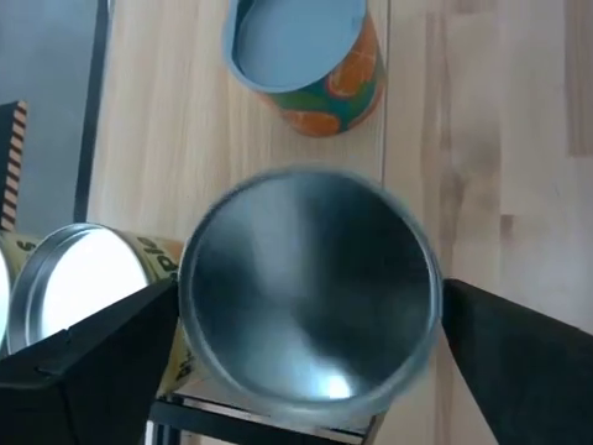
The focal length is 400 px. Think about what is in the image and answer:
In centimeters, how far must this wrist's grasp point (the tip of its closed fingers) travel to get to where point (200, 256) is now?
3.3

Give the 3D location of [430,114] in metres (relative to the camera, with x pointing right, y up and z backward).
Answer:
(0.113, 0.091, -0.344)

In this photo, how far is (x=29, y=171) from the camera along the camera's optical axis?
165.1cm

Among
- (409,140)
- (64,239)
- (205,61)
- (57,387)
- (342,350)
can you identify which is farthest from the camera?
(409,140)

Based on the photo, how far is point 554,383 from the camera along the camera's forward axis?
71 mm

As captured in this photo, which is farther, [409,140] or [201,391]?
[409,140]

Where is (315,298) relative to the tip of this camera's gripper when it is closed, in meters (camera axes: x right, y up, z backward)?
(0.001, -0.001, -0.002)

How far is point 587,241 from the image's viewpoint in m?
0.29

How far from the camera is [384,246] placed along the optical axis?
0.351 ft

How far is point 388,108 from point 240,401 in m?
0.30

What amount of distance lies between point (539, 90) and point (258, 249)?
0.31 m

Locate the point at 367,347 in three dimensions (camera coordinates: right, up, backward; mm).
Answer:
(19, -34, -109)

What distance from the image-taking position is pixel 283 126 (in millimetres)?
223

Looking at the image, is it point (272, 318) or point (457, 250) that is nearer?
point (272, 318)

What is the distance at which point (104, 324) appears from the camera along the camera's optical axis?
74 mm

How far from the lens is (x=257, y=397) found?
11.0cm

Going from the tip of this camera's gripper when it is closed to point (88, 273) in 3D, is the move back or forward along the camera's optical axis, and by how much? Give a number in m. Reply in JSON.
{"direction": "forward", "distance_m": 0.028}

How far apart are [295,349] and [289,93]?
0.337 ft

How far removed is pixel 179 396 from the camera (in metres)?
0.20

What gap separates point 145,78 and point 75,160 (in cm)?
153.4

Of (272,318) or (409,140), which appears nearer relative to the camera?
(272,318)

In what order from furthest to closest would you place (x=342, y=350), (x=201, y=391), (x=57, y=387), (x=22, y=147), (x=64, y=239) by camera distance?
(x=22, y=147) > (x=201, y=391) > (x=64, y=239) > (x=342, y=350) > (x=57, y=387)

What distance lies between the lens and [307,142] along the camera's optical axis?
21.7cm

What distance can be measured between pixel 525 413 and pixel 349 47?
13.1cm

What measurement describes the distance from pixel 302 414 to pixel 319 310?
28mm

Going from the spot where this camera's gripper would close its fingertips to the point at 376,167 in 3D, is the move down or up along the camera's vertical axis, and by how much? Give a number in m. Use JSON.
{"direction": "up", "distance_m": 0.048}

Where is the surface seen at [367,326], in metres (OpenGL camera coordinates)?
(0.019, -0.028, -0.109)
